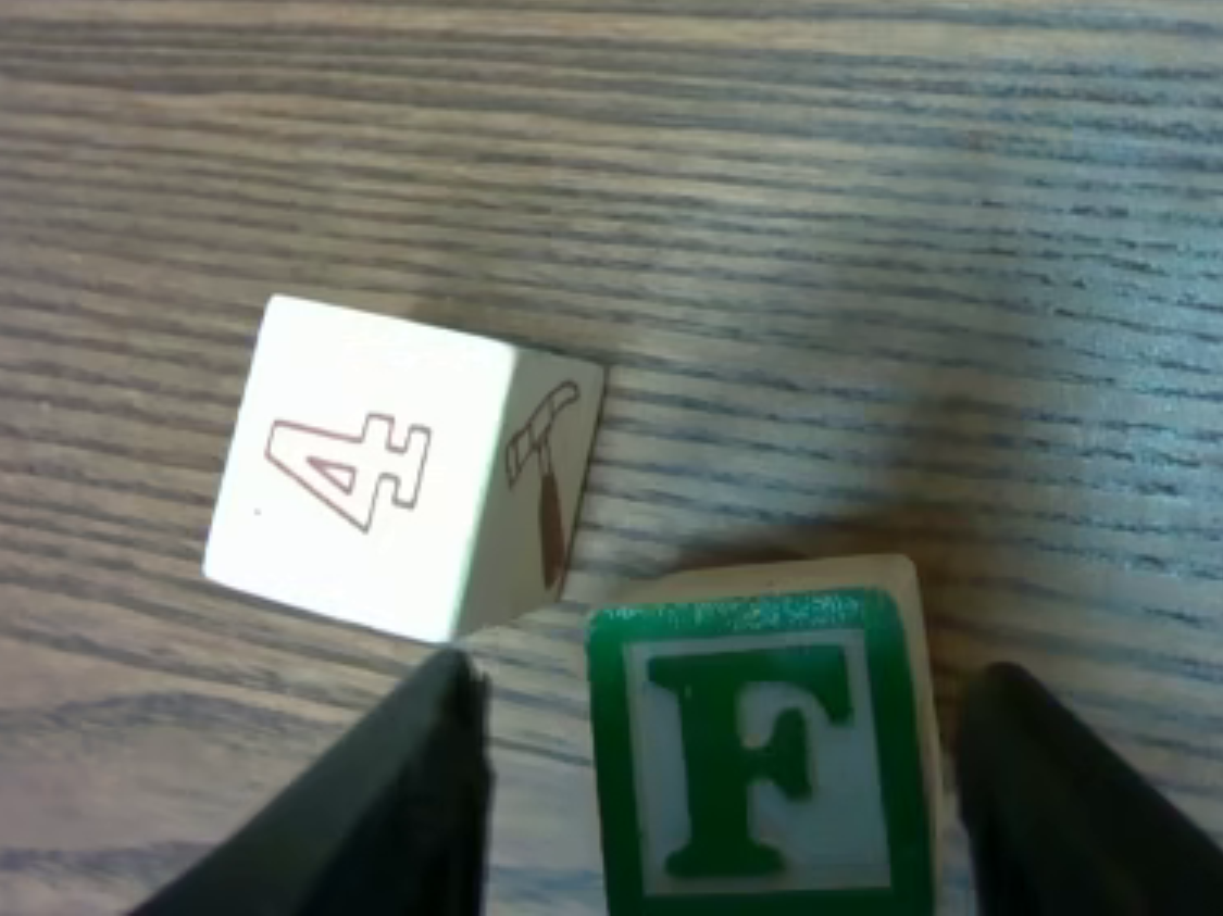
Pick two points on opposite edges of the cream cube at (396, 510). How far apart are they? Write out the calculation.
Real size: about 3.0 cm
Opposite edges: (369, 624), (440, 329)
Size in pixels = sqrt((440 - 369)^2 + (624 - 329)^2) = 303 px
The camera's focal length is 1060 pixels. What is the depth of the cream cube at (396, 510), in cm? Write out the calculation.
Depth = focal length * real size / size in pixels = 1060 * 3.0 / 303 = 10.5 cm
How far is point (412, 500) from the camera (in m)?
0.10
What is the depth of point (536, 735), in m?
0.13
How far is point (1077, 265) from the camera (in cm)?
12.6
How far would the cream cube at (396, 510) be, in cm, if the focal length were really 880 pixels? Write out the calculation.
Depth = focal length * real size / size in pixels = 880 * 3.0 / 303 = 8.7 cm
